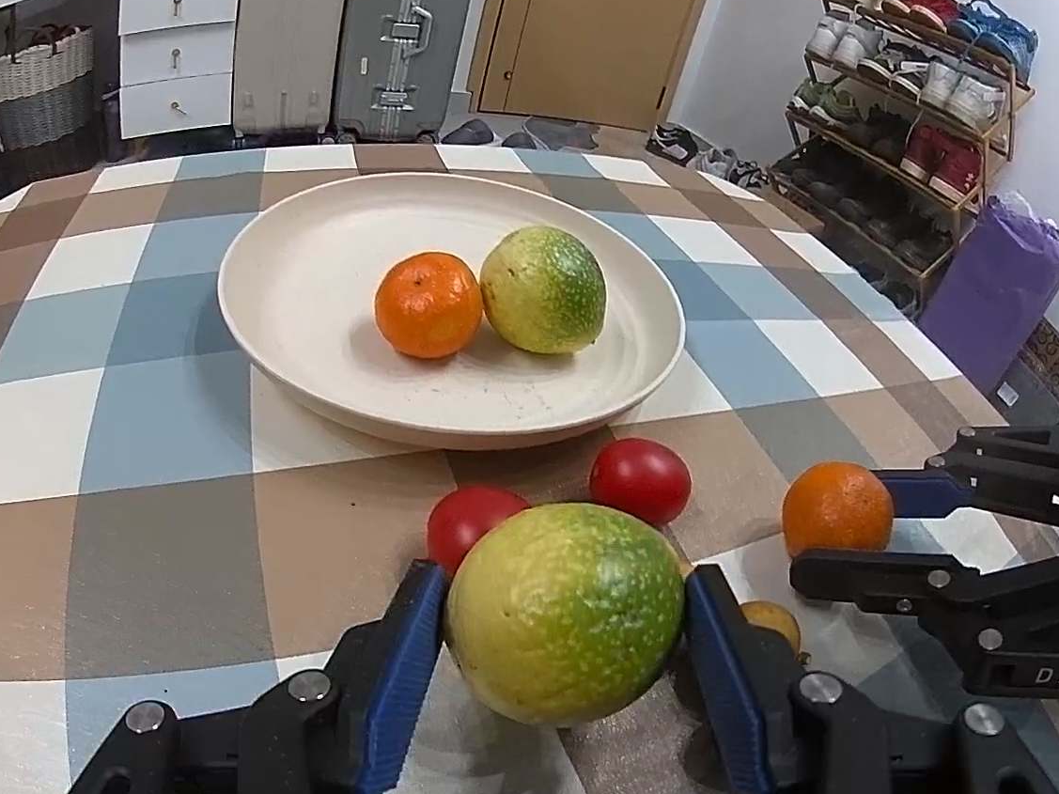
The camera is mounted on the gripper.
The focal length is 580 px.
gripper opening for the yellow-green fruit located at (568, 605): 1.9 inches
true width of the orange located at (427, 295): 1.6 inches
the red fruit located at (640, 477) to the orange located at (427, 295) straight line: 3.9 inches
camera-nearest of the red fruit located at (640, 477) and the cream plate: the red fruit
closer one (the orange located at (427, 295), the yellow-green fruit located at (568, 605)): the yellow-green fruit
